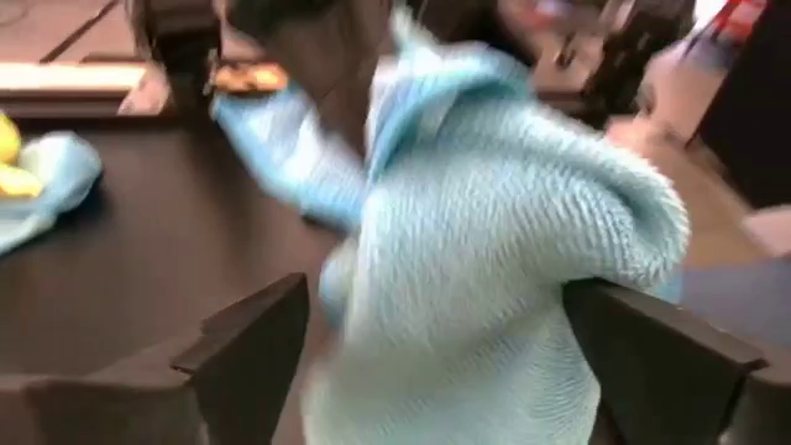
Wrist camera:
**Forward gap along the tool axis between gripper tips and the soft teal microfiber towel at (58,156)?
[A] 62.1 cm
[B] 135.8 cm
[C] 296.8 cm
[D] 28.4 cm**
[D]

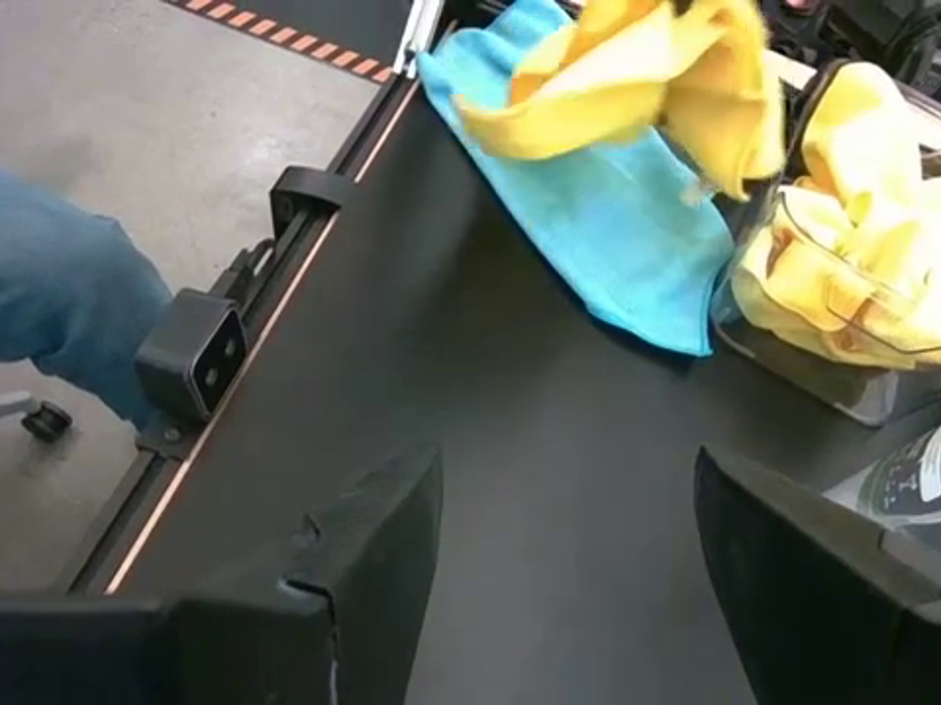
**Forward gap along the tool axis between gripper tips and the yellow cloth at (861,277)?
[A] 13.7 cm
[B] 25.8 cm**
[B]

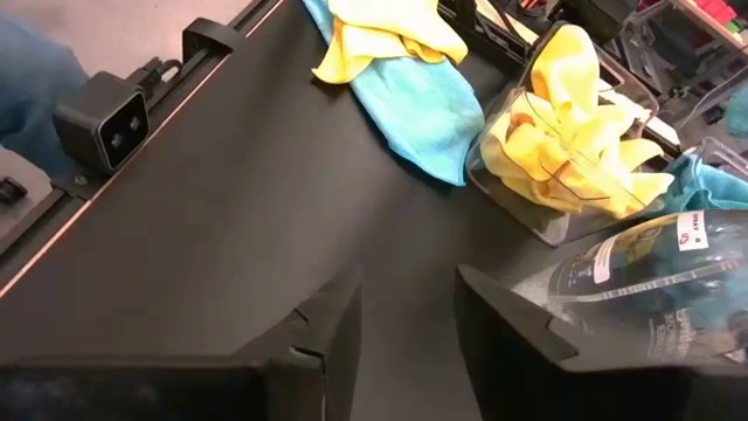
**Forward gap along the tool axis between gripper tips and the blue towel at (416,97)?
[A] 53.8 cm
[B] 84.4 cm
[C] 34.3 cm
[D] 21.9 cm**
[C]

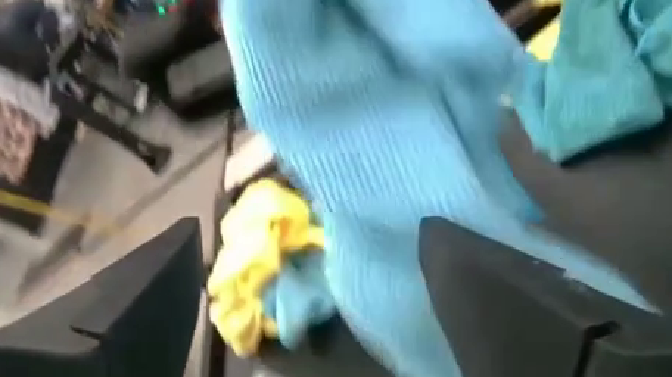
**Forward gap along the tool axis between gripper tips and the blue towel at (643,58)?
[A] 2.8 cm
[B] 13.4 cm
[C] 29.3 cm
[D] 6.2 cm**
[C]

